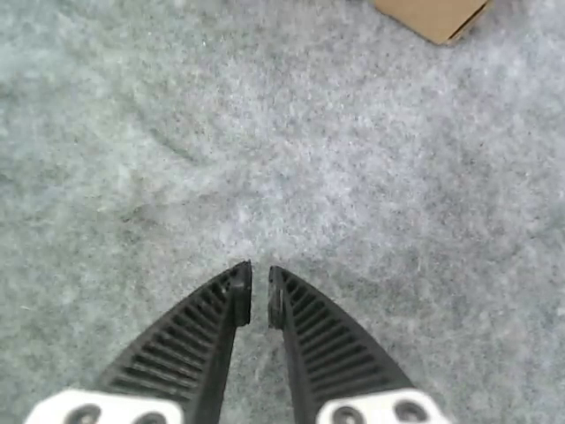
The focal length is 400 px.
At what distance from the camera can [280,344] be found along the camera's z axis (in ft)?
0.445

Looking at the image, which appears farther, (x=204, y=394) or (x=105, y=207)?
(x=105, y=207)

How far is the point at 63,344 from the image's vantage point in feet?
0.420

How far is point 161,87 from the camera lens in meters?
0.140

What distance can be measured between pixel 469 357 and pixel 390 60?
4.45 inches

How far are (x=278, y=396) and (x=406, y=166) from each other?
93mm

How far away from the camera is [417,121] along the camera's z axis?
0.491ft

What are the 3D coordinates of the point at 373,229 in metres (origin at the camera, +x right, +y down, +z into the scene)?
(0.030, 0.006, 0.144)

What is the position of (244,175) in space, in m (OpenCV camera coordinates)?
(-0.016, -0.013, 0.141)

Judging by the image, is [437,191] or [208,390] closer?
[208,390]

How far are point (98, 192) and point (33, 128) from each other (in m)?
0.030

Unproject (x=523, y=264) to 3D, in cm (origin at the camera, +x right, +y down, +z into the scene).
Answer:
(8.7, 1.9, 14.9)

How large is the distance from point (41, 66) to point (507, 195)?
0.173 metres

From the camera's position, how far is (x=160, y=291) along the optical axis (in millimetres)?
133

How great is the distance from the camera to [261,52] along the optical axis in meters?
0.146

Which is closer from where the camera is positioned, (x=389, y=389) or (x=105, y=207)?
(x=389, y=389)

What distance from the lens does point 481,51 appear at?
15.6cm

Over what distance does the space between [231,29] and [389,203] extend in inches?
3.37

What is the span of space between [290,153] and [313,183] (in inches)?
0.54

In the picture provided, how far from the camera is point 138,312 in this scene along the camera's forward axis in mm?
132

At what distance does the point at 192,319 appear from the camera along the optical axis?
0.336ft
